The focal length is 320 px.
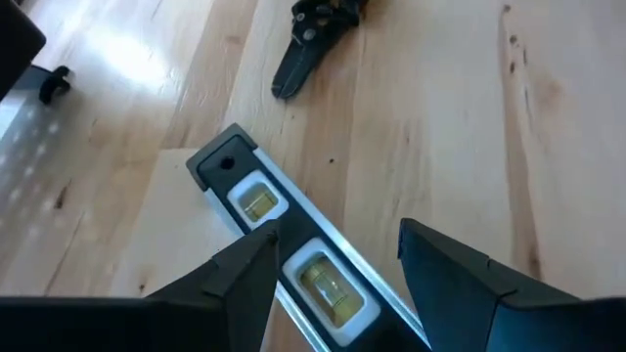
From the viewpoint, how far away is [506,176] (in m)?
0.153

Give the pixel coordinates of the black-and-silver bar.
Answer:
(284, 259)

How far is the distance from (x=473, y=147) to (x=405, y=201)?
0.046 m

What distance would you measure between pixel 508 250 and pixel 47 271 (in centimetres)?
26.2

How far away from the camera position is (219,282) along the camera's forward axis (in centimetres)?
6.3

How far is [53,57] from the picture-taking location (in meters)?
0.303

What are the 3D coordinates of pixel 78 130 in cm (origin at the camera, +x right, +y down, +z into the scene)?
(-18.7, -3.8, 24.8)

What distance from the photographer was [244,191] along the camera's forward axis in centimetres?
17.7

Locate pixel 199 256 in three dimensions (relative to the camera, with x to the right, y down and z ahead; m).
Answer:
(-0.064, 0.043, 0.175)

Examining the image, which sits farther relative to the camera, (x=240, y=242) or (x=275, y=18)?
(x=275, y=18)

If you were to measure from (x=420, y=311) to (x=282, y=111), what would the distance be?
15.0 centimetres

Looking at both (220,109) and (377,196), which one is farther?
(220,109)

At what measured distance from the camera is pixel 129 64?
10.56 inches

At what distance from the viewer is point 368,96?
0.193 m

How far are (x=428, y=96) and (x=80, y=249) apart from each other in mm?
233

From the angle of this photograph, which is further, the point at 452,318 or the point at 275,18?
the point at 275,18

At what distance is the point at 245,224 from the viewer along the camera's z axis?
169mm

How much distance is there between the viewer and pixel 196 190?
0.639ft
